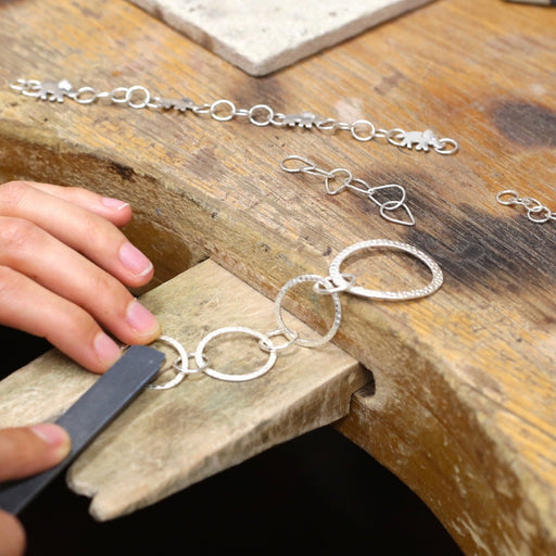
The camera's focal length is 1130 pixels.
<question>Let me check the distance from the silver charm bracelet located at (231, 112) to the silver circle link located at (388, 293). [millimeters] Roughly is fine.</question>
<answer>Approximately 124 mm.</answer>
<question>Depth reading at the silver circle link located at (388, 293), in millimeters? Roughly is fine.</question>
<answer>Approximately 388 mm.</answer>
<question>Which is further into the scene, the silver charm bracelet located at (231, 112) or pixel (162, 388)?</question>
<answer>The silver charm bracelet located at (231, 112).</answer>
<question>Depth check: is pixel (201, 453) in front of pixel (469, 142) from the camera's point of view? (Y/N)</question>
<answer>Y.</answer>
<question>What depth does the camera see the elephant charm located at (52, 90) at, in millimeters? Roughly is fine.</question>
<answer>Approximately 472 mm.</answer>
<question>What's the camera's distance to pixel (298, 191), in millimeters? Roughly is fine.</question>
<answer>Approximately 432 mm.</answer>
<question>What's the length of the vector from pixel (469, 142) to pixel (201, 453), in millimeters? Roughly is fine.</question>
<answer>Approximately 180 mm.</answer>
